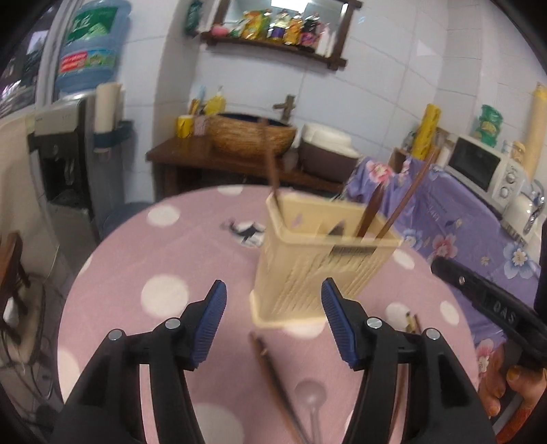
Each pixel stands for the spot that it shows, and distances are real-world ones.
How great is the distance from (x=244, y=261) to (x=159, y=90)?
0.765 meters

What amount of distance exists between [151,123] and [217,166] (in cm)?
34.7

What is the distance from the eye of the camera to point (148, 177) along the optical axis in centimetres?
78.3

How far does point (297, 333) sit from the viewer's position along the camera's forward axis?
0.254 meters

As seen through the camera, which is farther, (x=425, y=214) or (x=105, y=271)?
(x=425, y=214)

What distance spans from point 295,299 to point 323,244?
0.290 ft

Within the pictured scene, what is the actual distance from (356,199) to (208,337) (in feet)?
2.683

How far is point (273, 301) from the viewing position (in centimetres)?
22.0

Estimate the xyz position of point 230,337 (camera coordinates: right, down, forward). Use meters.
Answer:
(-0.054, 0.133, 0.230)

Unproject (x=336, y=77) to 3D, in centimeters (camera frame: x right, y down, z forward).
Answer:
(34.1, -83.6, 89.5)

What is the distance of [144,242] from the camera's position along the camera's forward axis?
31.6 cm

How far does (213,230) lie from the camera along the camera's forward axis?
15.25 inches

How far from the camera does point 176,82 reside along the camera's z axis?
708mm

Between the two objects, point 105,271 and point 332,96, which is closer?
point 105,271

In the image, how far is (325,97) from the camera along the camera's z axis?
97.2 centimetres

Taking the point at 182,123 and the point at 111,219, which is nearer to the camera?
the point at 111,219

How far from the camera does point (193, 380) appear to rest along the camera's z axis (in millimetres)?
172
